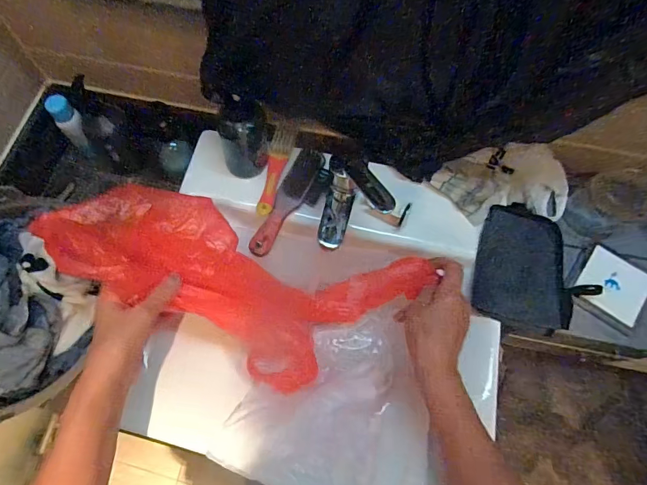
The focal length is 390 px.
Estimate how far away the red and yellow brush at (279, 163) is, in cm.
52.5
